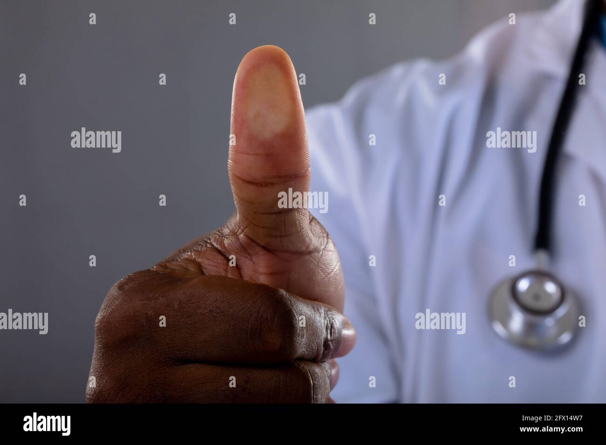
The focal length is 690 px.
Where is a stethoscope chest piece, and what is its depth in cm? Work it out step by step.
Position in the image: (533, 311)
Edge pixels: (491, 297), (577, 326)
Apparent size = sqrt((577 - 491)**2 + (326 - 297)**2) = 91 px
Actual size ~ 4.5 cm
Distance from the camera = focal length * actual size / apparent size = 690 * 4.5 / 91 = 34.1 cm
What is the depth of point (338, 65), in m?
0.360
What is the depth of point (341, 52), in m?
0.357
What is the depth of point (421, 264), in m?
0.399
